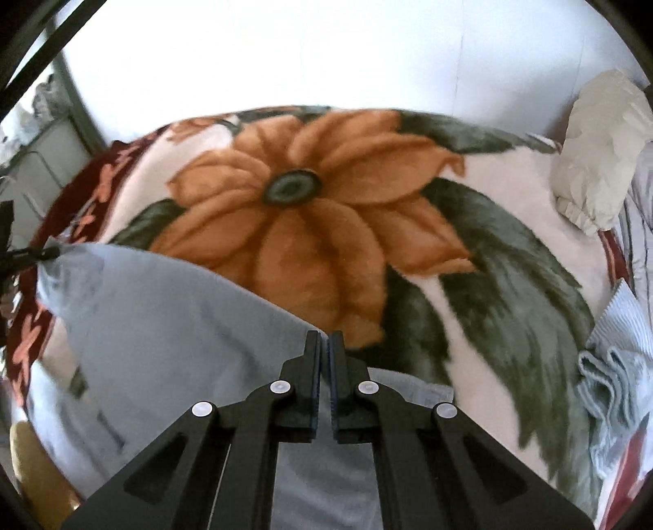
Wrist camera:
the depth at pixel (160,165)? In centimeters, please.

40.6 centimeters

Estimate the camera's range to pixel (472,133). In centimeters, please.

30.2 centimeters

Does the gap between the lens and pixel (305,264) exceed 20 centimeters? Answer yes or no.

yes

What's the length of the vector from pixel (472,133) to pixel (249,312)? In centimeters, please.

40.1 centimeters

